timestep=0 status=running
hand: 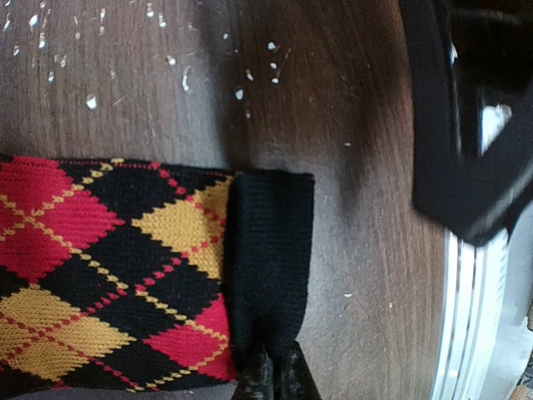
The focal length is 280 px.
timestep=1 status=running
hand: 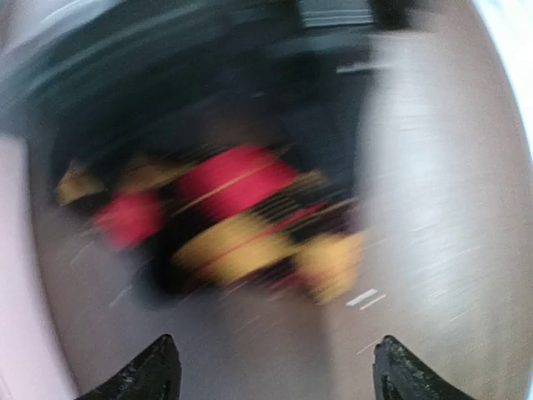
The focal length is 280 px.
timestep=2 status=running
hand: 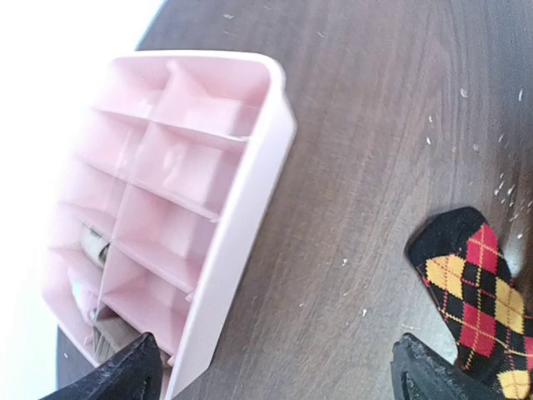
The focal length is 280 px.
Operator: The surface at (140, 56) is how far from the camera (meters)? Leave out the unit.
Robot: 0.233
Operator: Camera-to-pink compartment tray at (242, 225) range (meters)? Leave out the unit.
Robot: 0.210
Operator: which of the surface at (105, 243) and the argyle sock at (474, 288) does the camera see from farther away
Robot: surface at (105, 243)
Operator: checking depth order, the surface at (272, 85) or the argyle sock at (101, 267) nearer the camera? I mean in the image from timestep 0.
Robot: argyle sock at (101, 267)
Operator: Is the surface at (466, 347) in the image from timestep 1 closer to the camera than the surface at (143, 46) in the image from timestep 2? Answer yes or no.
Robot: yes
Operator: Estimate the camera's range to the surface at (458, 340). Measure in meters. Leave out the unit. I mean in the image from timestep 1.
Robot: 0.129
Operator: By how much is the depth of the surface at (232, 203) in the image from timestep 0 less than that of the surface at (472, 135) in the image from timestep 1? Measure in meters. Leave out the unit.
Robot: 0.041
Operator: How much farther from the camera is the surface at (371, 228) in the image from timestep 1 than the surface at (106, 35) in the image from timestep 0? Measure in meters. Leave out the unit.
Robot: 0.069
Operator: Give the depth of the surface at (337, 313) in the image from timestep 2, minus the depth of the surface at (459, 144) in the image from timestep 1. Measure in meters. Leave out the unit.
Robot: 0.104
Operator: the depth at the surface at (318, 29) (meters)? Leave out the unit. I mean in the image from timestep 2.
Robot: 0.276
